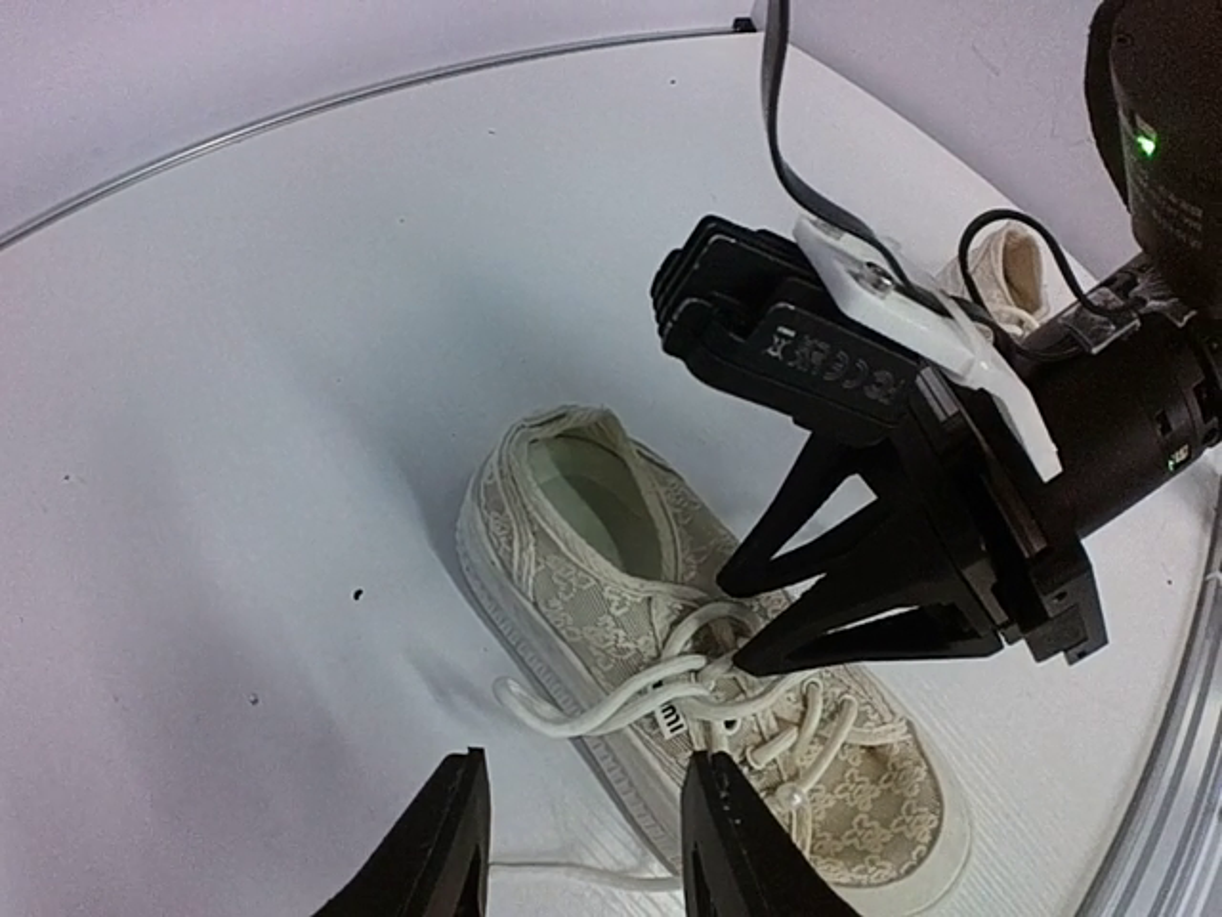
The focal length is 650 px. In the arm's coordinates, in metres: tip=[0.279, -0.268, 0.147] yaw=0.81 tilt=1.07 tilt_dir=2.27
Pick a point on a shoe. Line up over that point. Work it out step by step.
Shoe: at (592, 553)
Spot straight below the gripper: (519, 814)
Error right in the picture ≈ 0.013 m
Error up in the picture ≈ 0.075 m
Picture right, in the arm's axes = (cos(yaw), sin(yaw)) = (cos(0.81), sin(0.81)) = (0.689, 0.724)
Picture up, in the arm's axes = (-sin(yaw), cos(yaw)) = (-0.724, 0.689)
Move = error right × picture right + error up × picture up = 0.013 × (0.689, 0.724) + 0.075 × (-0.724, 0.689) = (-0.045, 0.061) m
New position = tip + move = (0.279, -0.268) + (-0.045, 0.061) = (0.234, -0.207) m
Length of the move = √((-0.045)² + 0.061²) = 0.076 m
Lined up already (within 0.02 m)? 0.076 ≥ 0.02, so no
